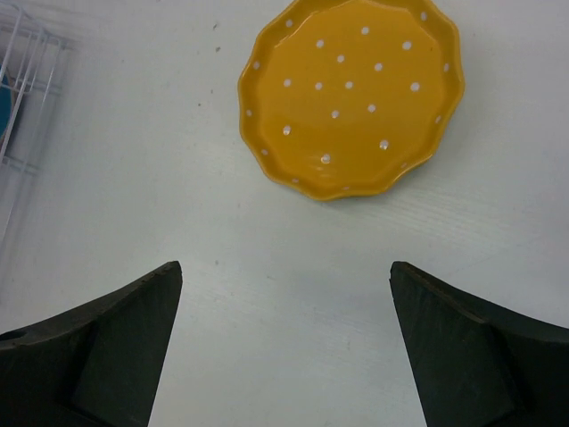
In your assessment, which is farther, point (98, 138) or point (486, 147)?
point (98, 138)

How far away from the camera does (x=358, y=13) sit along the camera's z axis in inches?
12.12

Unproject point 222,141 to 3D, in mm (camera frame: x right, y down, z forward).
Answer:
(-66, -76, 375)

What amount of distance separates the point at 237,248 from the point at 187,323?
3.95 inches

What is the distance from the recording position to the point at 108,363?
90 mm

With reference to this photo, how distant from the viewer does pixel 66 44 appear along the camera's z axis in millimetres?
456

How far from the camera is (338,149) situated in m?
0.308

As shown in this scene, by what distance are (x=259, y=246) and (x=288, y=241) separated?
31mm

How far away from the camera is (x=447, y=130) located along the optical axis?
30.6 cm

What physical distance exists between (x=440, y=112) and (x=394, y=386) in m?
0.237

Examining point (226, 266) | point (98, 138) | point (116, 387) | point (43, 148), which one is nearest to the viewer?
point (116, 387)

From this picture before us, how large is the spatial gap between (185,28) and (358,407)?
43.6 cm

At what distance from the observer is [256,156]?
1.048ft

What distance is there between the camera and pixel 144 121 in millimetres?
410

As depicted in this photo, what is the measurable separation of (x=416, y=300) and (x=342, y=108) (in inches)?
8.97

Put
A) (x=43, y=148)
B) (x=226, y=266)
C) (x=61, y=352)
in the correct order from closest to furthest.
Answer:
(x=61, y=352) < (x=226, y=266) < (x=43, y=148)

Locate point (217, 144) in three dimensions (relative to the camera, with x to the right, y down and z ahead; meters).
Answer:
(-0.072, -0.074, 0.377)

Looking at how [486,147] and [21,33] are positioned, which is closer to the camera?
[486,147]

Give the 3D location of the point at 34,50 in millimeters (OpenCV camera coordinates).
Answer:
(-333, -217, 468)

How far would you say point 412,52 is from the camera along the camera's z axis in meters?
0.289

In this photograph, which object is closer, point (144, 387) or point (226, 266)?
point (144, 387)

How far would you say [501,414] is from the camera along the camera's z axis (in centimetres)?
7.2

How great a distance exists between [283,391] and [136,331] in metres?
0.273
